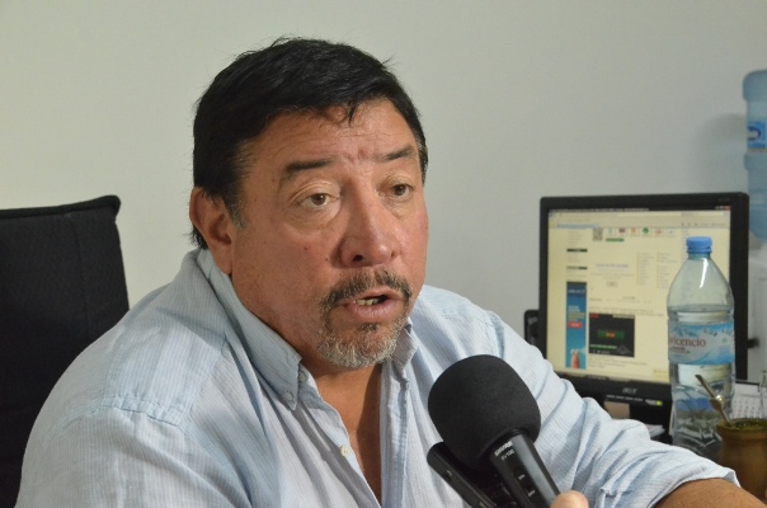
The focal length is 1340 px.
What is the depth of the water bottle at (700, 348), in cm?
169.0
